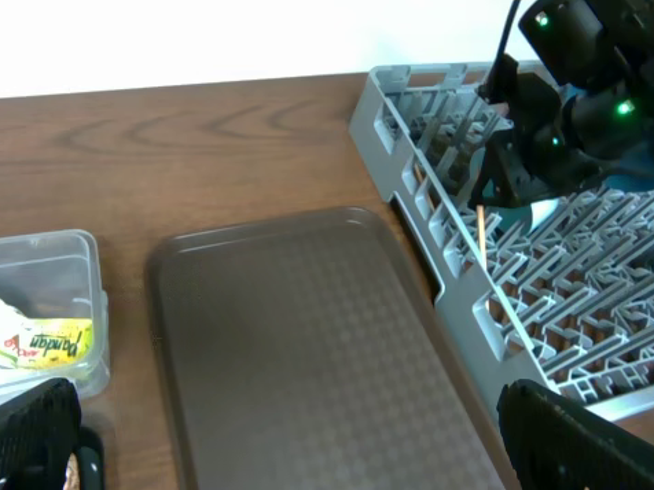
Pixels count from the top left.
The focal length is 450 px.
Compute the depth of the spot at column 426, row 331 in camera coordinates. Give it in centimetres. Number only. 51.3
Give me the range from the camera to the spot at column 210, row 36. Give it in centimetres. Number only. 63.1
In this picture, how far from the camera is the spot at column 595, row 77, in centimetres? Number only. 32.2
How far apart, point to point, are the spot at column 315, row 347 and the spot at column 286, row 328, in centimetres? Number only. 3.7
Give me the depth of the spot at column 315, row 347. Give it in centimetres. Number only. 47.4
